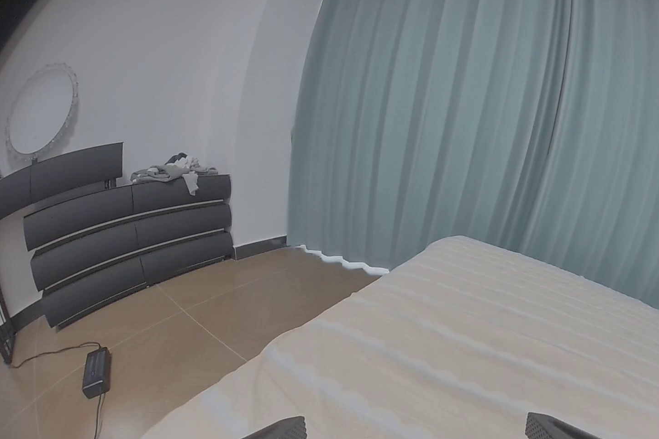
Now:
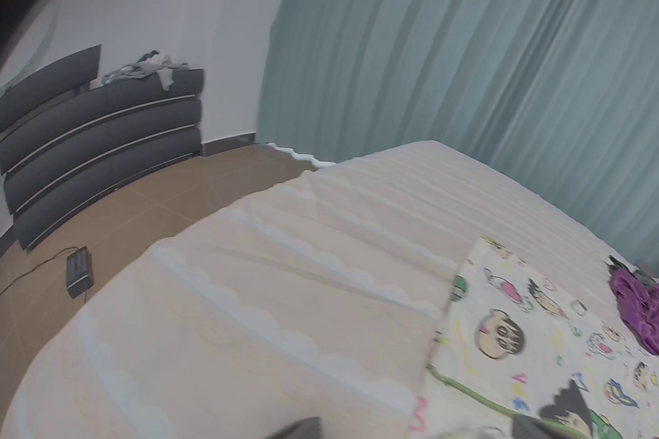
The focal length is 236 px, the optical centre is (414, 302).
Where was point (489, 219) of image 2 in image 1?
[538, 377]
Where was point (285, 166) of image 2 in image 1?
[317, 269]
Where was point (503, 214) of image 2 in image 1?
[555, 350]
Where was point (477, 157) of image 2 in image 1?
[507, 243]
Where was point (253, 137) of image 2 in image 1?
[284, 240]
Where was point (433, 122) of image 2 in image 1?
[457, 214]
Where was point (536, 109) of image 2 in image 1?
[560, 179]
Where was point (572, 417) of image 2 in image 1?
out of view
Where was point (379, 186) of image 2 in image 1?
[366, 368]
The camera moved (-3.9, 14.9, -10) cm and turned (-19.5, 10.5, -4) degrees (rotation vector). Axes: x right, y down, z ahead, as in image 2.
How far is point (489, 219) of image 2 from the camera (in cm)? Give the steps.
Same point in image 1: (538, 377)
Lens distortion: too large to triangulate
Depth: about 38.8 cm
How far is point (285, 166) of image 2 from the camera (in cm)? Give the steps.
Same point in image 1: (317, 269)
Lens distortion: too large to triangulate
Depth: about 126.7 cm
